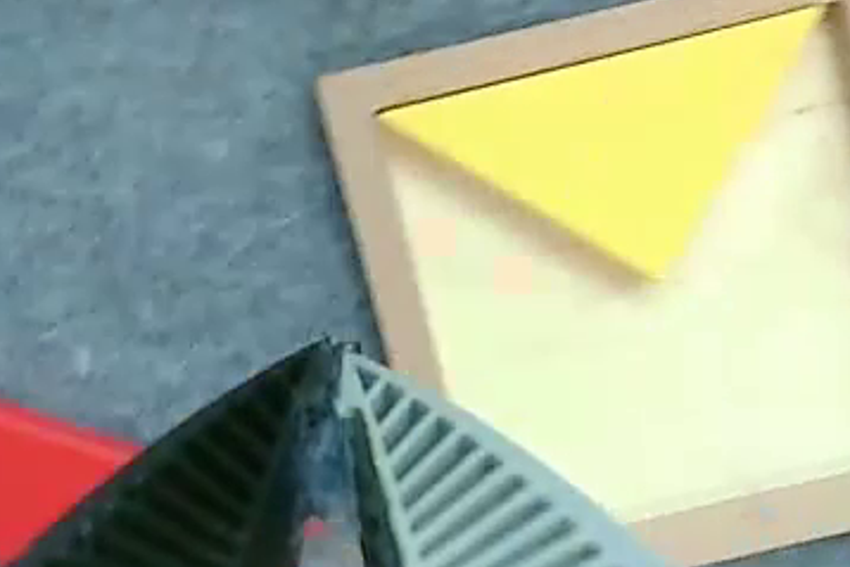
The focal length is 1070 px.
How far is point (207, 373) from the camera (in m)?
0.232
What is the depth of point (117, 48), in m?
0.227
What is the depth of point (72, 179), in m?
0.228
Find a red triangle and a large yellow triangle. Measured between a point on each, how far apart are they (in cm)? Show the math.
Red triangle: at (17, 466), depth ≈ 22.3 cm
Large yellow triangle: at (620, 145), depth ≈ 22.1 cm
Offset across the image ≈ 14.1 cm
Depth offset = 22.3 − 22.1 = 0.2 cm
Straight-line distance = √(offset across the image² + depth offset²) = √(14.1² + 0.2²) = 14.1 cm
